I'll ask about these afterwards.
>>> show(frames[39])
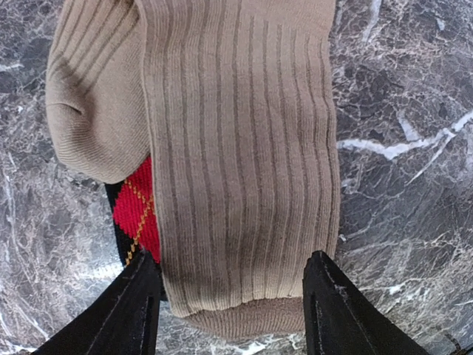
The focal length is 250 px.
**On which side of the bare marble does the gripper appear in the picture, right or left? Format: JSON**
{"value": "left"}

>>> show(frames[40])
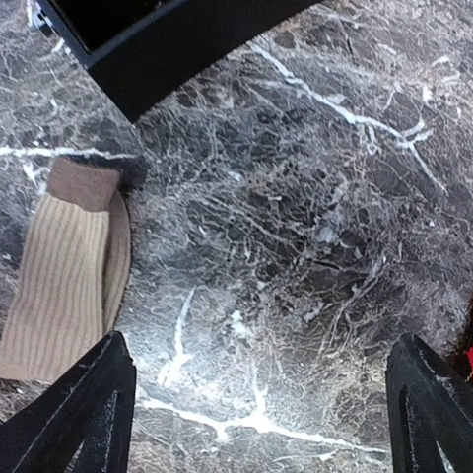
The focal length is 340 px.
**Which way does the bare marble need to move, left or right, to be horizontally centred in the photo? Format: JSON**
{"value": "left"}

